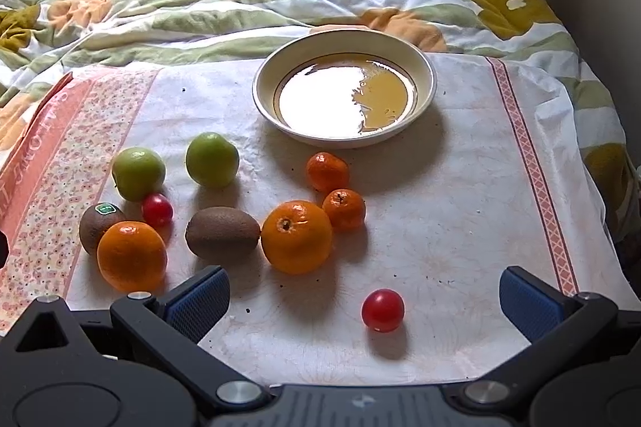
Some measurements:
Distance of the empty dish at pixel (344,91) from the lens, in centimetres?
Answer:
Around 48.1 cm.
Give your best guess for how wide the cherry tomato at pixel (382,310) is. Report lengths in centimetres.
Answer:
roughly 3.3 cm
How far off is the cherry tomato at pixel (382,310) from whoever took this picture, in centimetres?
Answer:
The depth is 29.6 cm.
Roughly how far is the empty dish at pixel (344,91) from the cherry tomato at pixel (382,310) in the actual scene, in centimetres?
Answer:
About 26.9 cm.
